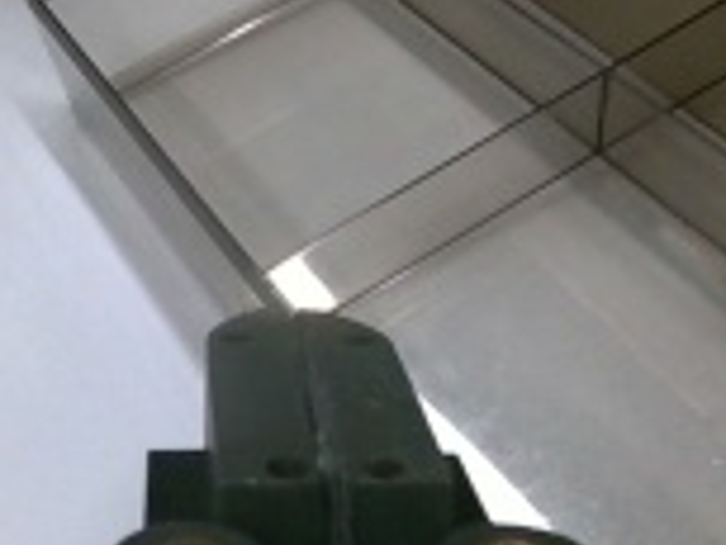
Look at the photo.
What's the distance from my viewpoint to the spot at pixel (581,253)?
Maybe 17.1 centimetres.
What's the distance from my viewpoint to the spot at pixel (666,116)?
Maybe 18.6 centimetres.
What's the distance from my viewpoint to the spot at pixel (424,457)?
Maybe 7.9 centimetres.
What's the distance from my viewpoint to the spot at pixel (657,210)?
Maybe 17.5 centimetres.
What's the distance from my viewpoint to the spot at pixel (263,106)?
Maybe 20.0 centimetres.
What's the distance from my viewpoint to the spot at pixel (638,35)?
Maybe 20.0 centimetres.
